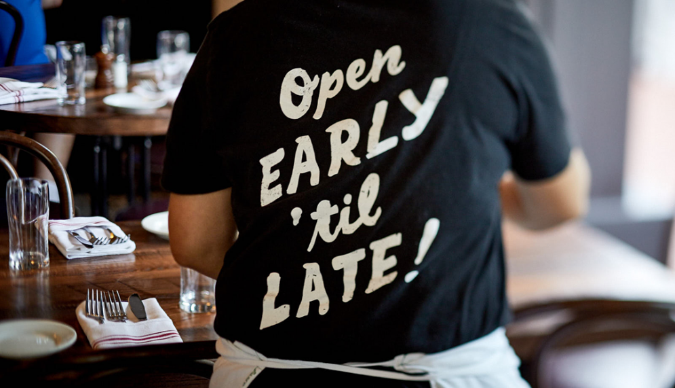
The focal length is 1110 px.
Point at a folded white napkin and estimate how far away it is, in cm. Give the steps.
Location: (129, 327)
Edges: (82, 329), (174, 327)
Apparent size = sqrt((174 - 82)**2 + (329 - 327)**2) = 92 px
Physical size ~ 15.6 cm
Depth = focal length * physical size / apparent size = 1110 * 15.6 / 92 = 188.2 cm
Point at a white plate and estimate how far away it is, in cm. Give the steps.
Location: (133, 103)
Edges: (103, 100), (165, 104)
Apparent size = sqrt((165 - 103)**2 + (104 - 100)**2) = 62 px
Physical size ~ 14.0 cm
Depth = focal length * physical size / apparent size = 1110 * 14.0 / 62 = 250.6 cm
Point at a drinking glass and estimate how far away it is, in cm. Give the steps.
Location: (28, 223)
Edges: (27, 178), (29, 268)
Apparent size = sqrt((29 - 27)**2 + (268 - 178)**2) = 90 px
Physical size ~ 15.8 cm
Depth = focal length * physical size / apparent size = 1110 * 15.8 / 90 = 194.9 cm
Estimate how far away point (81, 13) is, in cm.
196.1
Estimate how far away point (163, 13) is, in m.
2.128
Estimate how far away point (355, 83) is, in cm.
180.4
